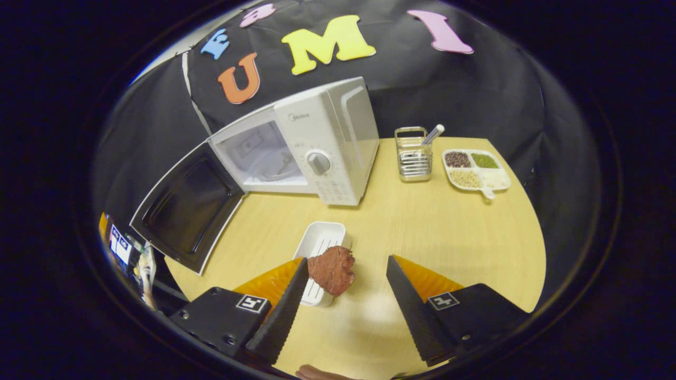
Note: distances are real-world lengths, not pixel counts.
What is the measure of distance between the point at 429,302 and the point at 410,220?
21.1 cm

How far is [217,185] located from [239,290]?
42.6cm

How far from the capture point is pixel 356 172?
28.4 cm

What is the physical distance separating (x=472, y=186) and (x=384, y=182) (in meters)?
0.191

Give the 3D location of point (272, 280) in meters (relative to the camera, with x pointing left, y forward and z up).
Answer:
(0.047, 0.098, -0.069)

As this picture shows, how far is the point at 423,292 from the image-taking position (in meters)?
0.078

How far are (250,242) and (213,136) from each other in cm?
32.5

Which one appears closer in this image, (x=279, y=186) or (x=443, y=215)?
(x=443, y=215)

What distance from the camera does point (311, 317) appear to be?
17.6 centimetres

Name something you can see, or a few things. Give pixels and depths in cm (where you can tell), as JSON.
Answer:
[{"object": "wire utensil holder", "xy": [414, 155]}, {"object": "white microwave", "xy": [322, 142], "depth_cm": 22.4}, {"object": "small white tray", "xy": [319, 248], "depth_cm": 25.6}, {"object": "wooden table", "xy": [454, 232], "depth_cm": 21.6}]

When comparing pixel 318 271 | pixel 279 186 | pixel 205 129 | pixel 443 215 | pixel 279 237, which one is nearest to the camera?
pixel 318 271

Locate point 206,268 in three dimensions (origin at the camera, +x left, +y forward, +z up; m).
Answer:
(0.334, 0.285, -0.211)

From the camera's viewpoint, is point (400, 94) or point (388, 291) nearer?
point (388, 291)

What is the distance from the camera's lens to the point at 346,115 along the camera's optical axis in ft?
0.785

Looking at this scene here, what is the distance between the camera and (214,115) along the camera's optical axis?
657 mm

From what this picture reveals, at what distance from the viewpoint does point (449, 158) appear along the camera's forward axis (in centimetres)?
33.9

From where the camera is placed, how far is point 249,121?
26.3 cm

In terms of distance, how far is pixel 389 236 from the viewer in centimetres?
25.2
